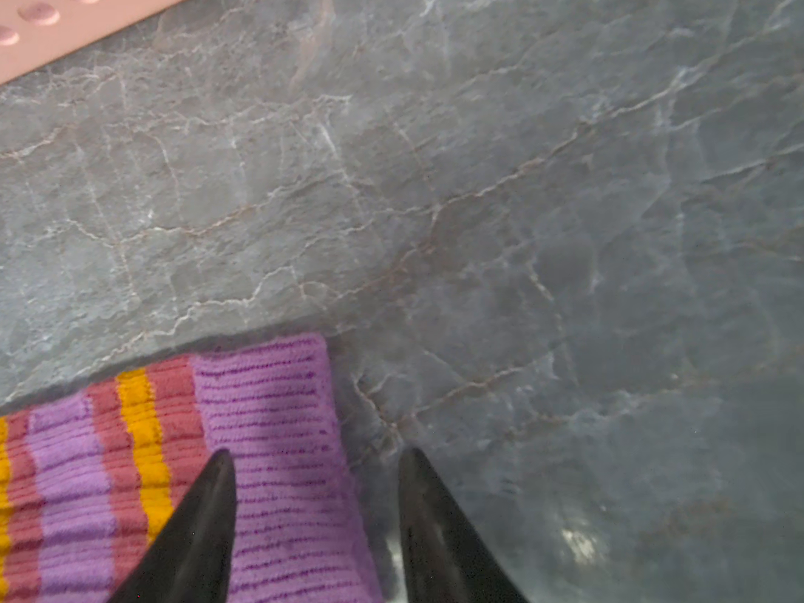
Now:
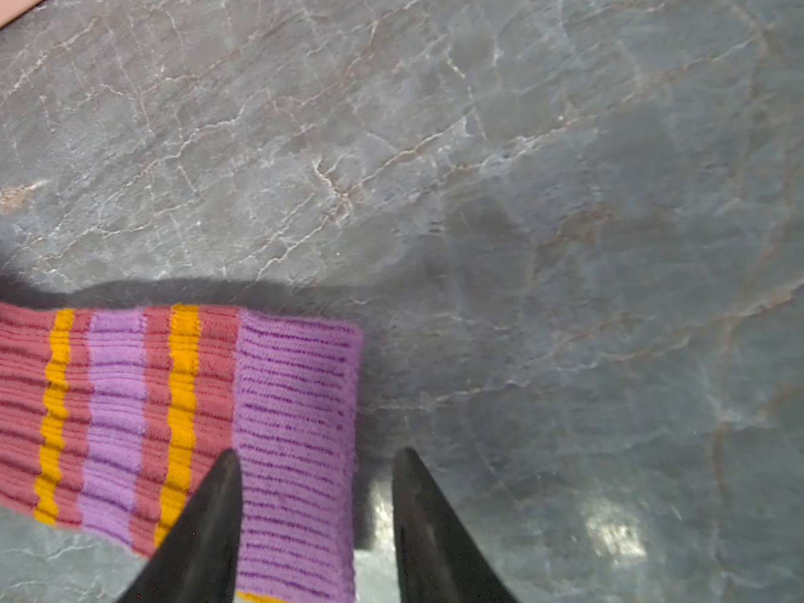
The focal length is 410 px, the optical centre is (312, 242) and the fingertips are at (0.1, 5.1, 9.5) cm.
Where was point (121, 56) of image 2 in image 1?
[94, 187]
